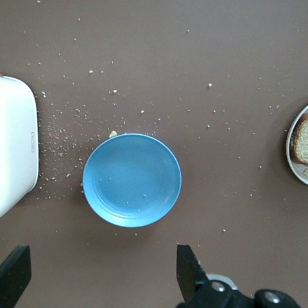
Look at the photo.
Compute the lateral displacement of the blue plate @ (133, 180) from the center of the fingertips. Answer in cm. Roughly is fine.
Right: 4 cm.
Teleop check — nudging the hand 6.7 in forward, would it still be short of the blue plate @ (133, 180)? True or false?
True.
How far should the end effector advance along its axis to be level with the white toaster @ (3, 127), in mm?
Approx. 192 mm.
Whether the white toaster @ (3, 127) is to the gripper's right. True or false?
False.
